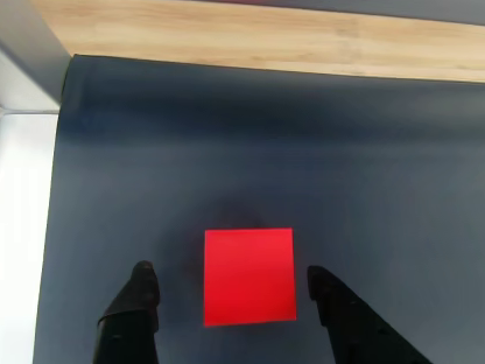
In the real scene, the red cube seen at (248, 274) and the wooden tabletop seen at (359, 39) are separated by 48.4 in, point to point.
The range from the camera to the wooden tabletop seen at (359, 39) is 43.2 in.
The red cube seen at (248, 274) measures 1.2 in across.
